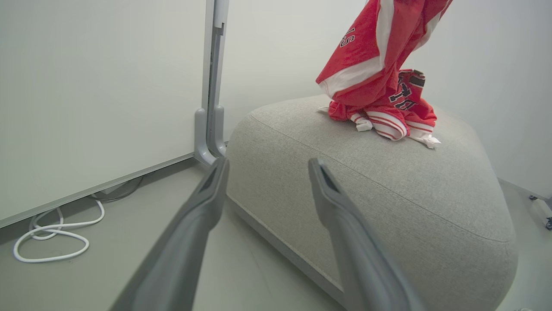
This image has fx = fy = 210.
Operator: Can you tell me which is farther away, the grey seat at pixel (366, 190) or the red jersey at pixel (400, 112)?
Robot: The red jersey
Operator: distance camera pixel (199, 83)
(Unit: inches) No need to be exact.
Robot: Around 26 inches
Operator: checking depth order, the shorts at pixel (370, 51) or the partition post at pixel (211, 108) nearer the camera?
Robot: The shorts
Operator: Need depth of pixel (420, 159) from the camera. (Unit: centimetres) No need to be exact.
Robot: Around 37 centimetres
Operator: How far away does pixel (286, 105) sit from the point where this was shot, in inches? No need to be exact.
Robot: Around 20 inches
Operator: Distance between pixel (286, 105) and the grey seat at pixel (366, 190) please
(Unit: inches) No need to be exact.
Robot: Around 11 inches
